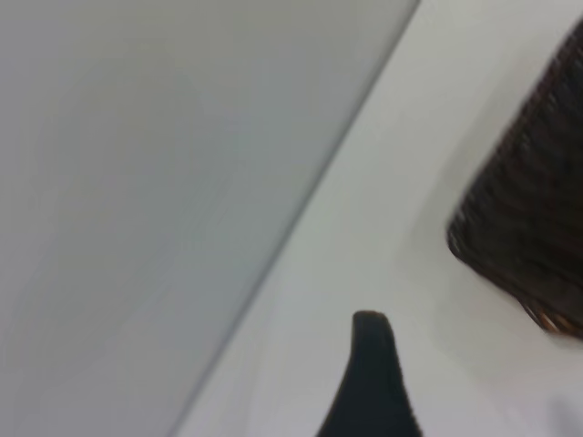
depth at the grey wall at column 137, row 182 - 0.67 meters.
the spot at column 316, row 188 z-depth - 0.80 meters.
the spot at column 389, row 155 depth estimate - 0.74 meters.
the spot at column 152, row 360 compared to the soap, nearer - Not in frame.
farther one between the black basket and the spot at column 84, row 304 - The spot at column 84, row 304.
